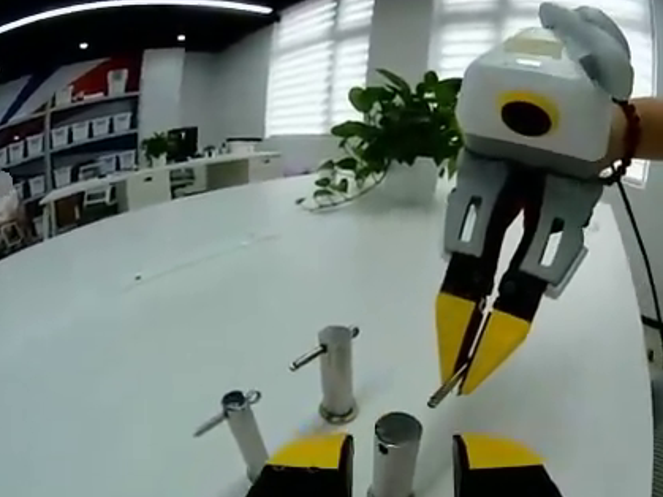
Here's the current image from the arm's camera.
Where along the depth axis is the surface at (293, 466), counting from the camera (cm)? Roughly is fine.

8 centimeters or so.

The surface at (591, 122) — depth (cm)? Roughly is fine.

I'd estimate 10 centimeters.

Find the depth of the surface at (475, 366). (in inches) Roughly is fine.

About 5 inches.

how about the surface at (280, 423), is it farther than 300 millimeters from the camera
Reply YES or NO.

NO

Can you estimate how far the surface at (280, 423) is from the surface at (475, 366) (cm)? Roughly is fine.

Approximately 13 centimeters.

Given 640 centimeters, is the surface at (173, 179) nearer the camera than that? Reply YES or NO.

YES

